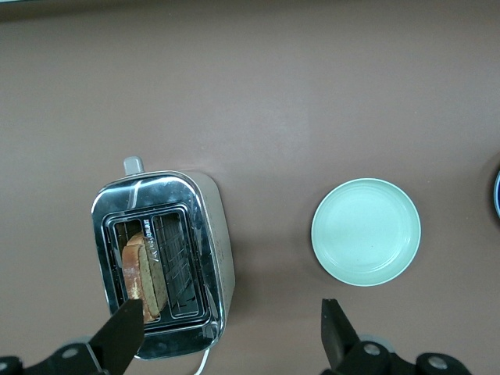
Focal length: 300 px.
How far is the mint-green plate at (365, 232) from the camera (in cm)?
54.7
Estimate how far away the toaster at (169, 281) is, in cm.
39.9
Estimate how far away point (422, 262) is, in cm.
56.8
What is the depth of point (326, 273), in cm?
57.4
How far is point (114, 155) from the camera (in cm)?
57.1
